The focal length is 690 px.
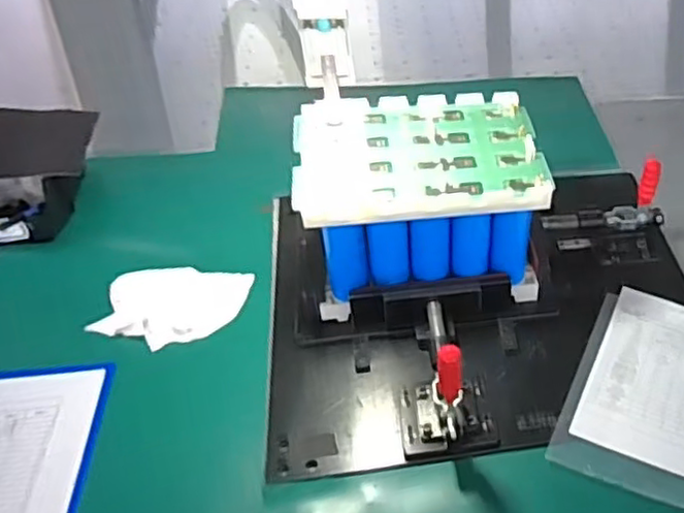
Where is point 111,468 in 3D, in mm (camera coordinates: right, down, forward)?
(-190, 188, 684)

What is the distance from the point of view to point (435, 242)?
0.707m

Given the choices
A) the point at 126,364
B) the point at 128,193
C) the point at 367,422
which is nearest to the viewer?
the point at 367,422

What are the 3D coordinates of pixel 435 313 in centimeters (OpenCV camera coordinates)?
(10.0, 5.8, 70.3)

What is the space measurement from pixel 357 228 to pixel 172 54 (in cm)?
133.5

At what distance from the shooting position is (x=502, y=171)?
0.674 m

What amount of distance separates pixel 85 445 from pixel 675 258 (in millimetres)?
646

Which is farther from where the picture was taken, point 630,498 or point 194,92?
point 194,92

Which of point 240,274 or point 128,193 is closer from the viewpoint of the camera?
point 240,274

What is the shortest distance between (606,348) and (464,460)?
199mm

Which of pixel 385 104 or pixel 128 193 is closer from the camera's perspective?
pixel 385 104

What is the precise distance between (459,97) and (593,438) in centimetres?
39.5

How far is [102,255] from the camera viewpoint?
0.891 meters

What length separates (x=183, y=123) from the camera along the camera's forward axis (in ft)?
6.447

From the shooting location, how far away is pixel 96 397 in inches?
29.16

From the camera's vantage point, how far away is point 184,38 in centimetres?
187.8

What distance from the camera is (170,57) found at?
186.8 centimetres

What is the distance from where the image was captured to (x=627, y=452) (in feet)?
1.998

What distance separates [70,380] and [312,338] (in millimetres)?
226

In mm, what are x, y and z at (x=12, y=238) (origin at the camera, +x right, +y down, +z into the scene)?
(-337, -19, 872)

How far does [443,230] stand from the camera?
69.5cm

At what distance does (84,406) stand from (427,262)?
0.349m

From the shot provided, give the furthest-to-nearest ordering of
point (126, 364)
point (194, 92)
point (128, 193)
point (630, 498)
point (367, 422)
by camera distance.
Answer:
point (194, 92), point (128, 193), point (126, 364), point (367, 422), point (630, 498)
